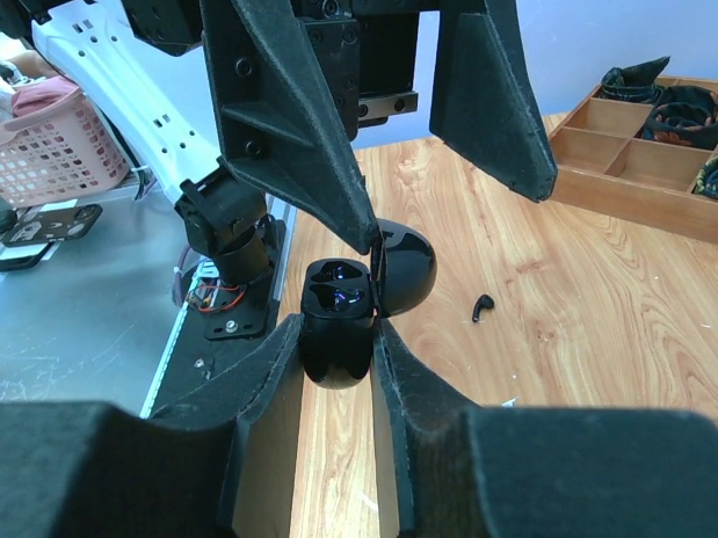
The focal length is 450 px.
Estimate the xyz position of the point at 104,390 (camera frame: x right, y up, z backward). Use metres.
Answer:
(-0.275, -0.131, -0.484)

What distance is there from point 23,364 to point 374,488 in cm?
45.8

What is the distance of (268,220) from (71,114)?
420 mm

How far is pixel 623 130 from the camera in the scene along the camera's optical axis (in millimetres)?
593

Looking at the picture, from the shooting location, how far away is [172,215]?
71.4 centimetres

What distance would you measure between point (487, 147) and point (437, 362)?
28.6 cm

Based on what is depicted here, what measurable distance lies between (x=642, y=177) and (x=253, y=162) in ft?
1.767

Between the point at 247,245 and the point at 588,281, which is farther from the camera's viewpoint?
the point at 247,245

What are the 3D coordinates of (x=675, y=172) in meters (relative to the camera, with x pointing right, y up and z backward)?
(0.367, 0.112, -0.517)

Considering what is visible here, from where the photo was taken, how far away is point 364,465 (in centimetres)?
37.1

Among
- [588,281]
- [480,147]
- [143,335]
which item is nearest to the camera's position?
[480,147]

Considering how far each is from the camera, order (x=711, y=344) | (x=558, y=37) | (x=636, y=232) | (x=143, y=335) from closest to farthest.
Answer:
1. (x=711, y=344)
2. (x=636, y=232)
3. (x=143, y=335)
4. (x=558, y=37)

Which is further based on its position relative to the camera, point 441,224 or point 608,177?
point 441,224

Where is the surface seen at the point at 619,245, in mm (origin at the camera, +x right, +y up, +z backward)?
(282, 26, -484)

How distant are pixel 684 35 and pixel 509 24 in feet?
2.254

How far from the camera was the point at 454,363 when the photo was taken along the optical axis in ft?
1.387

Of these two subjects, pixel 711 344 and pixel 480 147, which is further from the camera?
pixel 711 344

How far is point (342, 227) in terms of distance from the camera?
140 millimetres

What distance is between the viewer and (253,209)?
1.562ft

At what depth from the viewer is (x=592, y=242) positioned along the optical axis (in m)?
0.495

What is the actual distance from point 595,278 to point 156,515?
49.0 cm

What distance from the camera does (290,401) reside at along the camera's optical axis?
0.108 meters

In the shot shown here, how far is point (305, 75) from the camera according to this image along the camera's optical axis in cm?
13.2
